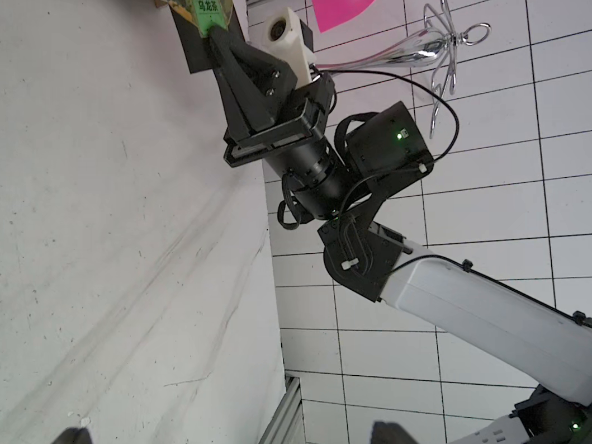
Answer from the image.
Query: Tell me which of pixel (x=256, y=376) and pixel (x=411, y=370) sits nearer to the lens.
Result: That would be pixel (x=256, y=376).
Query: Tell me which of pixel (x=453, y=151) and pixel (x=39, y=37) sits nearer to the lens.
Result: That would be pixel (x=39, y=37).
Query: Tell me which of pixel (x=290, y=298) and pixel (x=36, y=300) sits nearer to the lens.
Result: That would be pixel (x=36, y=300).
